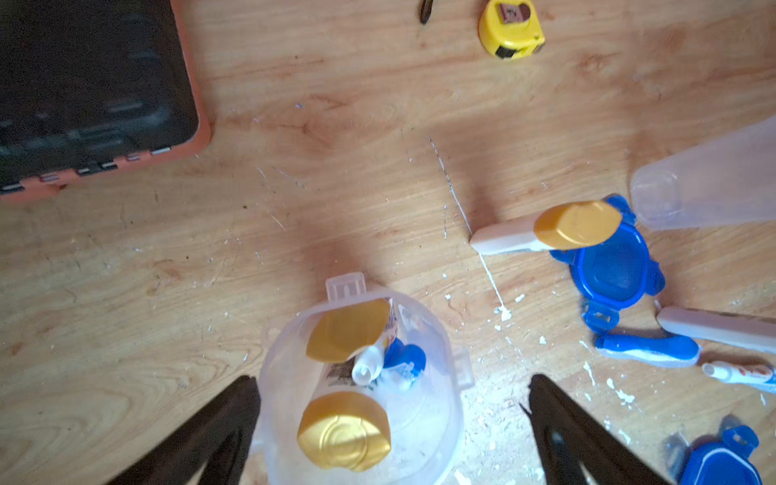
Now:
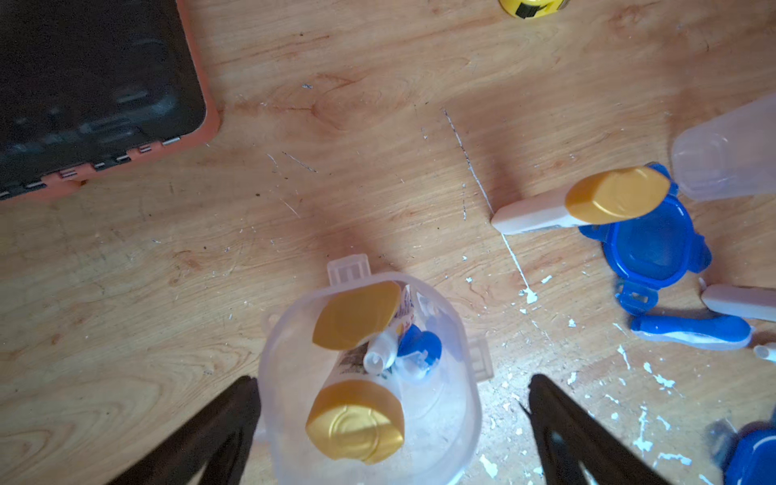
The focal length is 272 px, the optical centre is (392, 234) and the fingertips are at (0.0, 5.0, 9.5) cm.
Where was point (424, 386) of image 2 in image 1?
[407, 398]
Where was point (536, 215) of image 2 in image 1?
[509, 238]
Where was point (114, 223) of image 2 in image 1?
[92, 229]
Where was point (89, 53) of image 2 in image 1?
[85, 63]
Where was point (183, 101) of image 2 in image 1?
[177, 114]
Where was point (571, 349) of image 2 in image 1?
[541, 365]
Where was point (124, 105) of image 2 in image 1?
[117, 114]
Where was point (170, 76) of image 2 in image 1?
[166, 90]
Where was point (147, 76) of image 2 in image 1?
[142, 88]
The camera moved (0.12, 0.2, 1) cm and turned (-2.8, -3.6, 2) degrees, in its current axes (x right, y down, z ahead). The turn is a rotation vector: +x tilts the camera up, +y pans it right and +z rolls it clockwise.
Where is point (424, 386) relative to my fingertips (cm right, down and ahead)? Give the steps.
Match in image 1: (407, 398)
Lens distortion: small
Without the rotation = (407, 398) rotated by (2.8, 3.6, -2) degrees = (429, 380)
Shift in y = 380 - 386 = -6 px, too small to triangulate
Estimated depth ~ 12.3 cm
Right of the camera ~ 1.5 cm
Down from the camera ~ 6.4 cm
Offset = (right, down, depth) - fingertips = (1.5, 6.4, 12.3) - (0.0, 5.0, 9.5) = (1.5, 1.4, 2.8) cm
Would the fingertips close on that exact spot? no
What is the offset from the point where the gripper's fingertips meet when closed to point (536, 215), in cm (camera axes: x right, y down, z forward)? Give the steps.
Match in image 1: (509, 238)
Lens distortion: small
Without the rotation = (509, 238) rotated by (2.8, 3.6, -2) degrees = (530, 220)
Shift in x = 530 - 536 = -6 px, too small to triangulate
Estimated depth ~ 17.7 cm
Right of the camera = (x - centre x) * depth / focal length = (536 - 392) * 17.7 / 272 = 9.4 cm
Down from the camera = (y - centre y) * depth / focal length = (215 - 234) * 17.7 / 272 = -1.2 cm
Offset = (right, down, depth) - fingertips = (9.4, -1.2, 17.7) - (0.0, 5.0, 9.5) = (9.4, -6.2, 8.2) cm
Would the fingertips close on that exact spot? no
